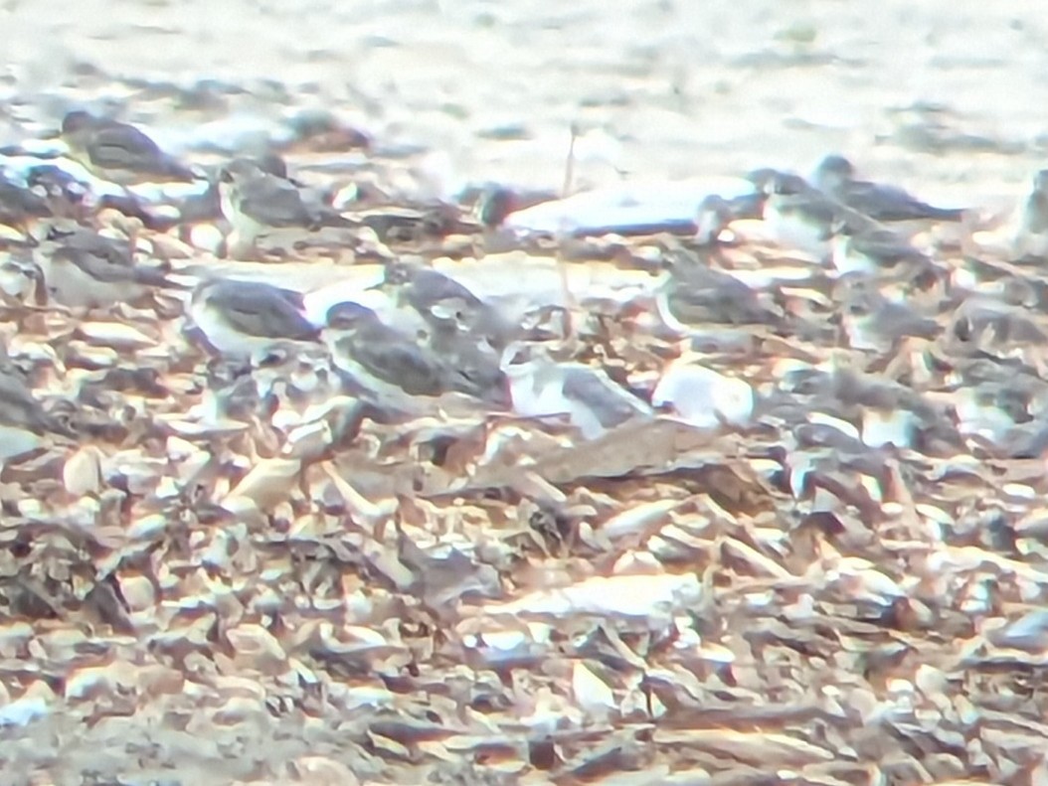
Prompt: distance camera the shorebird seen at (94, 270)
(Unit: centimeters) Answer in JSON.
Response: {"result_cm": 175.2}

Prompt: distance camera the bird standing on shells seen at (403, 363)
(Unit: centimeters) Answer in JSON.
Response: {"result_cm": 175.7}

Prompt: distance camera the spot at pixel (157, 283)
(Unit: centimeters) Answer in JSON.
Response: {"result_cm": 175.2}

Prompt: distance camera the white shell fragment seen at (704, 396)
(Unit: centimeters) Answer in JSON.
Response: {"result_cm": 174.0}

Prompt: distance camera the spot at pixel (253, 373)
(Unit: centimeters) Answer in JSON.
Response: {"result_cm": 176.4}

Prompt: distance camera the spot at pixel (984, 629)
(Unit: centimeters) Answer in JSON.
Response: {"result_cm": 176.1}

